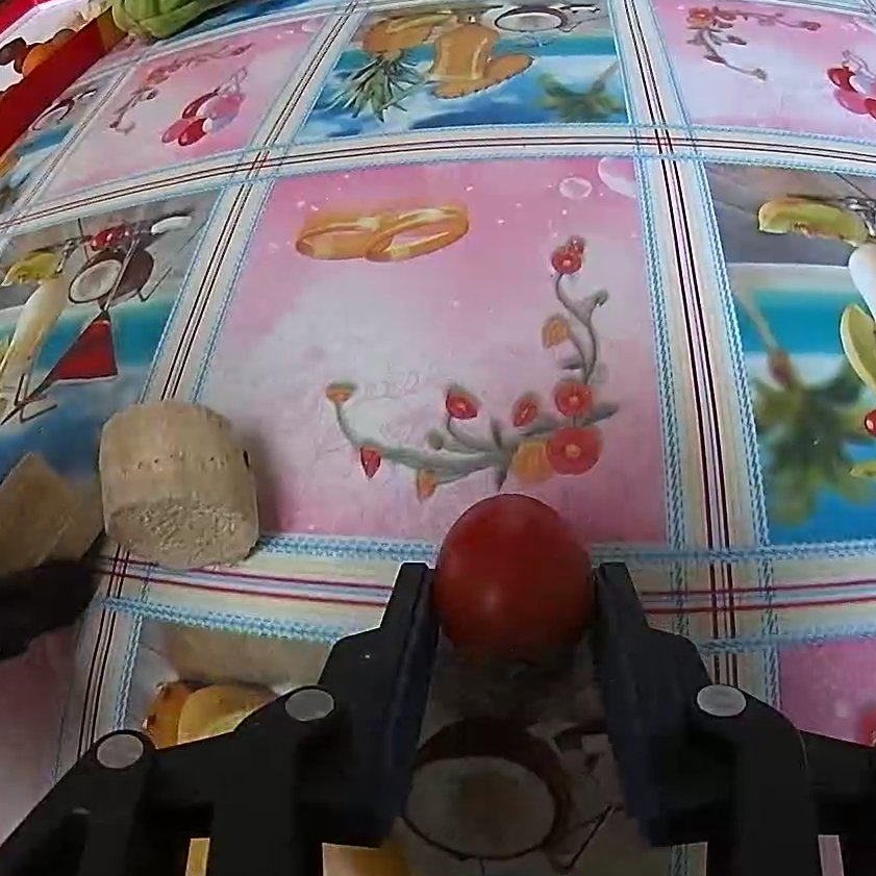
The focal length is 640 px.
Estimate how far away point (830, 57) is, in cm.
22.8
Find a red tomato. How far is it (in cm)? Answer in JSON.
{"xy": [511, 577], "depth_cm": 10.4}
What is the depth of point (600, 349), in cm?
15.8
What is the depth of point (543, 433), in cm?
14.8
